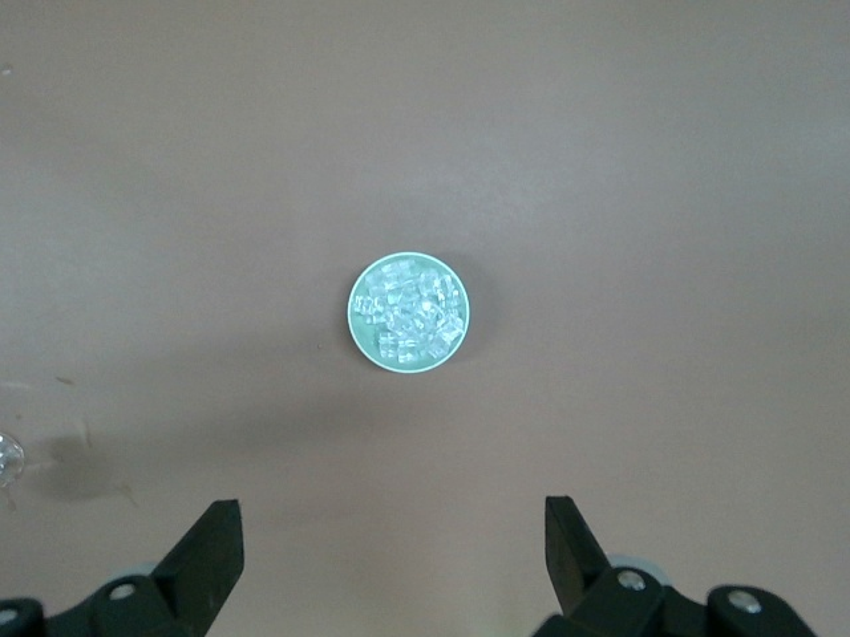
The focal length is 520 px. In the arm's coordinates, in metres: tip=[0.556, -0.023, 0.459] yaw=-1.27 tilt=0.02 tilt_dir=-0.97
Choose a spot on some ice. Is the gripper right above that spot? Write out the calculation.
Ice: at (411, 309)
Spot straight below the gripper: (407, 332)
Error right in the image ~ 0.005 m
Error up in the image ~ 0.026 m
Image right, in the arm's axes = (cos(yaw), sin(yaw)) = (cos(-1.27), sin(-1.27)) = (0.296, -0.955)
Image up, in the arm's axes = (-sin(yaw), cos(yaw)) = (0.955, 0.296)
Move = error right * image right + error up * image up = 0.005 * (0.296, -0.955) + 0.026 * (0.955, 0.296) = (0.026, 0.003) m
New position = tip + move = (0.556, -0.023) + (0.026, 0.003) = (0.582, -0.020) m
Length of the move = sqrt(0.026**2 + 0.003**2) = 0.026 m
Lined up (within 0.02 m)? 0.026 >= 0.02, so no
